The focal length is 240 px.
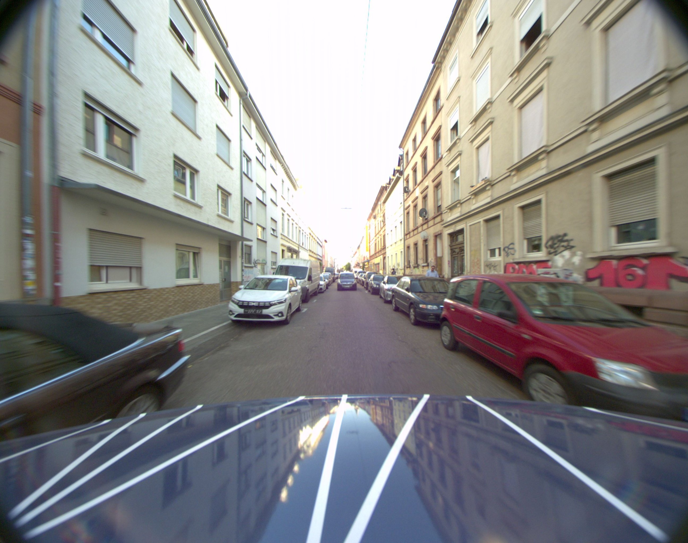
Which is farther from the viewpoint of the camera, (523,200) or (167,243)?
(523,200)

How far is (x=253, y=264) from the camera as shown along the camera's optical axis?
15.1 m

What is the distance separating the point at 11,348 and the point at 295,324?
672 cm

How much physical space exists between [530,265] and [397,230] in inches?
816

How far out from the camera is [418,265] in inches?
795

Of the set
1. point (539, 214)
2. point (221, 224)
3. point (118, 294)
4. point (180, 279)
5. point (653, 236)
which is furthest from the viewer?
point (221, 224)

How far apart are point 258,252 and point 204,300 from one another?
6854 millimetres

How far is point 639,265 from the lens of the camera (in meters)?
5.12

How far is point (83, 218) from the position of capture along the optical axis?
17.3 feet

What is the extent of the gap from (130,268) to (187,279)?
2.41 metres

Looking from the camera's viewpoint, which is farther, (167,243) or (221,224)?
(221,224)

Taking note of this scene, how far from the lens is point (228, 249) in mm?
12556

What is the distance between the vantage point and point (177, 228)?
26.8ft

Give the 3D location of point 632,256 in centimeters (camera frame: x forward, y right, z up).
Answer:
(510, 607, 37)

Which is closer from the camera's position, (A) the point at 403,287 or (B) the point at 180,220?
(B) the point at 180,220

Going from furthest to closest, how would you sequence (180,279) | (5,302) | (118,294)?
(180,279)
(118,294)
(5,302)

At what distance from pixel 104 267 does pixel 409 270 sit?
21318 mm

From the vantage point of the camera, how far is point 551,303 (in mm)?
3196

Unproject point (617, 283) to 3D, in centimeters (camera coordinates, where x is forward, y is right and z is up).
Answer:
(550, 620, -20)

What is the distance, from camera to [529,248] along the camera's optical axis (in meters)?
8.40

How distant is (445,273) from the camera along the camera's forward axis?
14772 millimetres

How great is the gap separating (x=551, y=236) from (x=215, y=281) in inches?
487

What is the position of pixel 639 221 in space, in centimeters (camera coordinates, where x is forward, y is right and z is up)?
(522, 634, 115)
